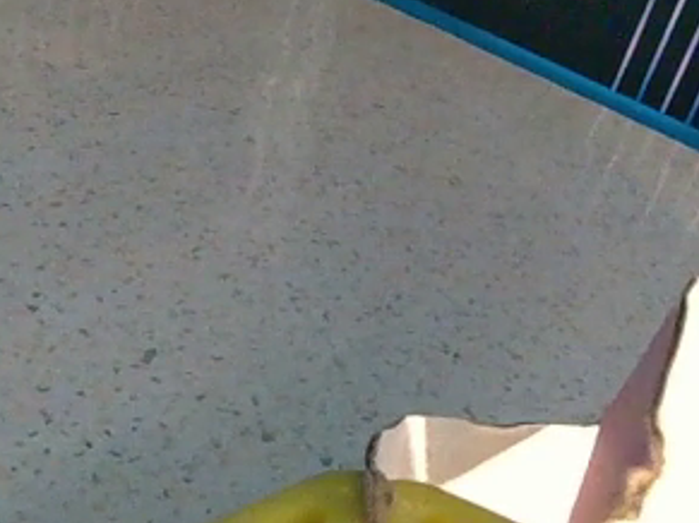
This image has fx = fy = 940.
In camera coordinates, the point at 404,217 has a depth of 392 millimetres.
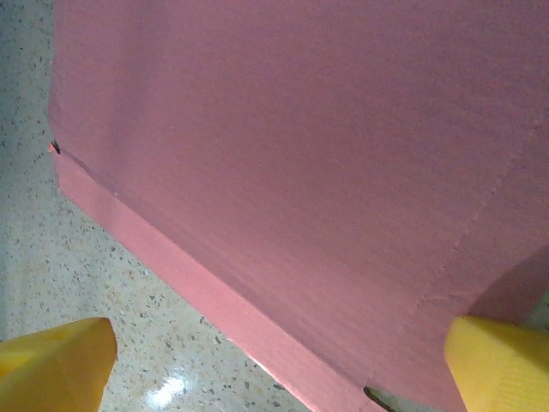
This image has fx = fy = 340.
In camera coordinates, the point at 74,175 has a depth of 194 millimetres.
